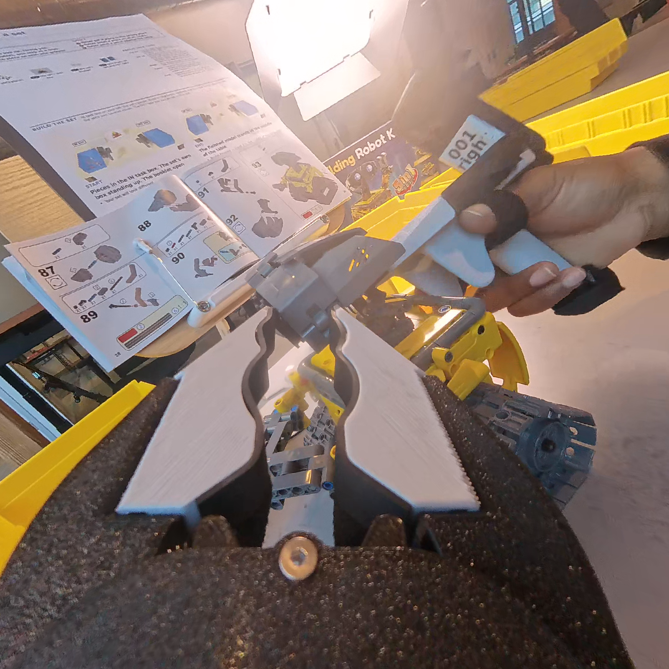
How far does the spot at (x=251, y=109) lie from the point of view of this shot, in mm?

449

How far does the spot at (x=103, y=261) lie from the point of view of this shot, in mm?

293

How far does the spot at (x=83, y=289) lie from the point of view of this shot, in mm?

276

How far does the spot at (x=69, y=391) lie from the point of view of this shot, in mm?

3215

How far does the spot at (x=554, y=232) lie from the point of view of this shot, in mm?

237

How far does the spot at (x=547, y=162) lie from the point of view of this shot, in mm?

258

